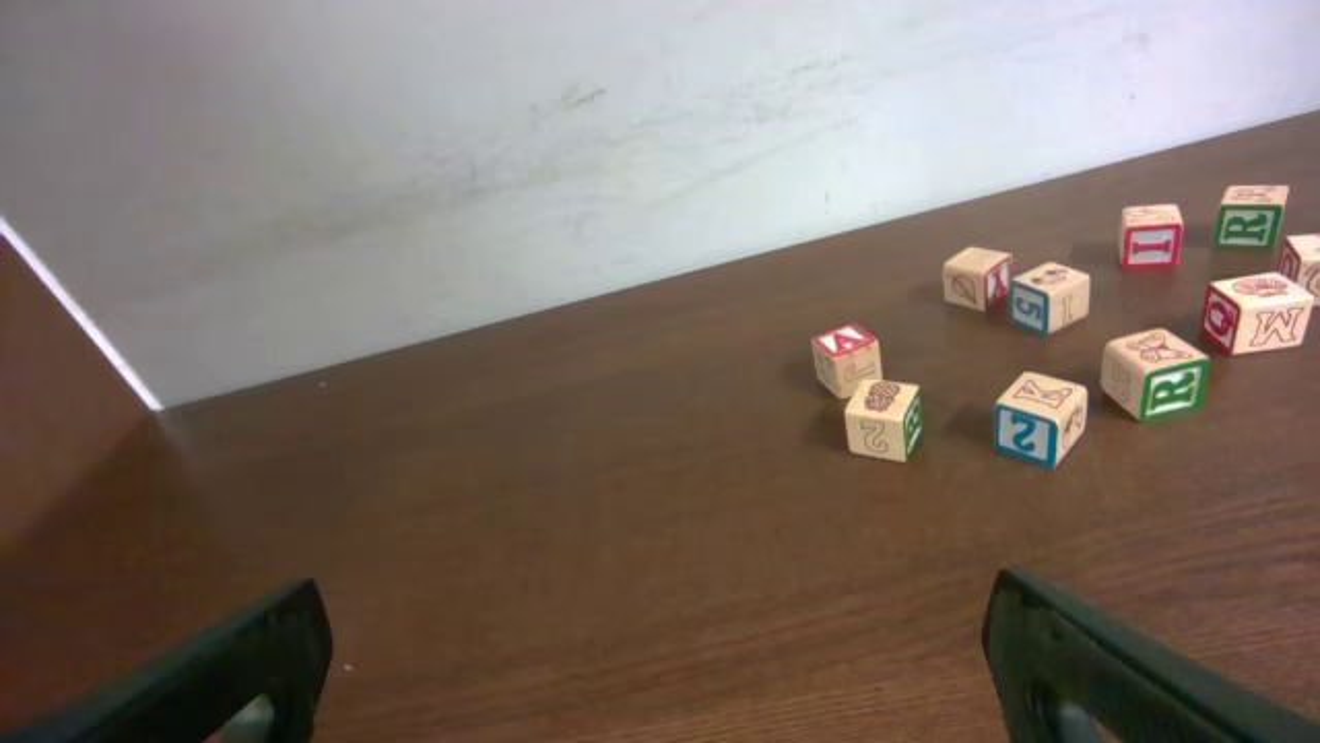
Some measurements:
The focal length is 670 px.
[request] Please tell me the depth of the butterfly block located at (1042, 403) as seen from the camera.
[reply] 0.313 metres
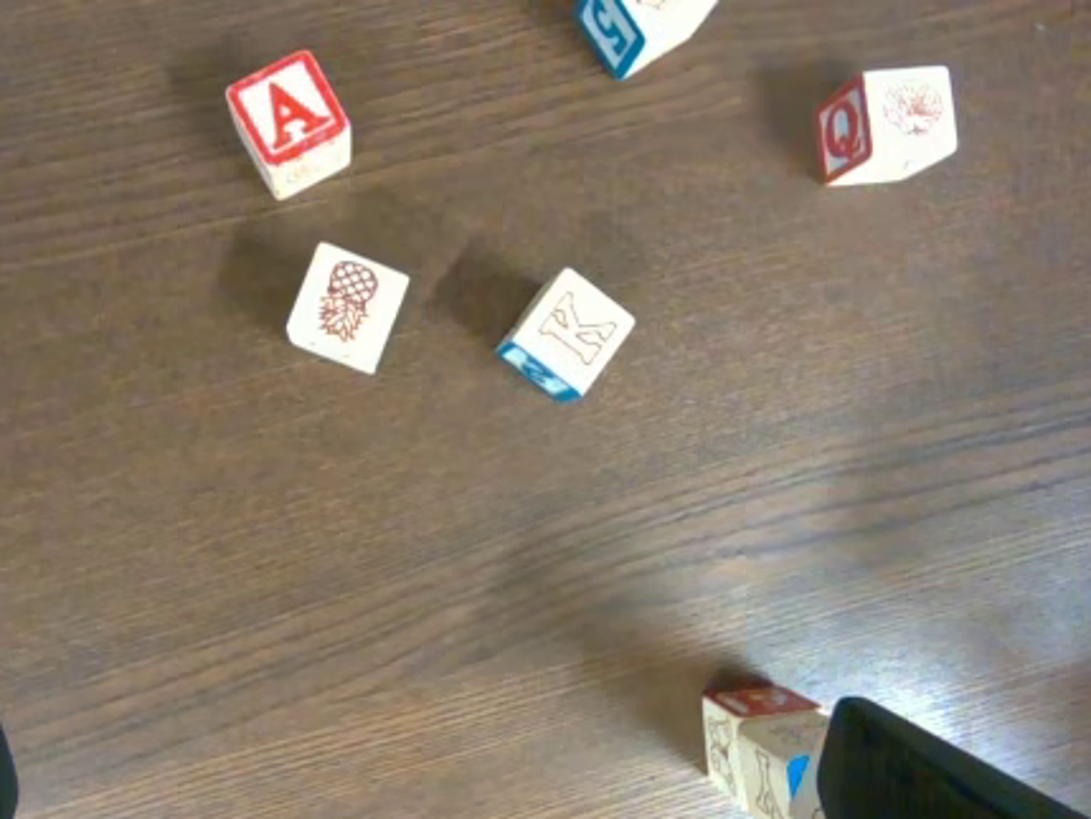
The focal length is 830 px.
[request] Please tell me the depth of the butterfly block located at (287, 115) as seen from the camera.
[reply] 0.261 metres
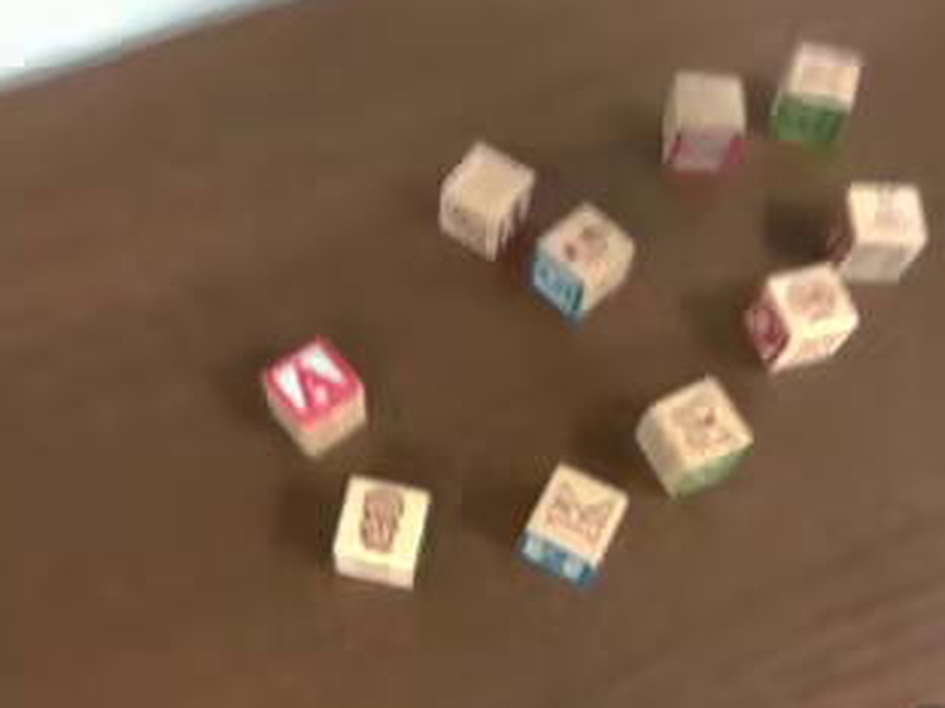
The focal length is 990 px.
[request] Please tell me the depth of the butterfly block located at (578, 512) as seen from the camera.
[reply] 0.375 metres
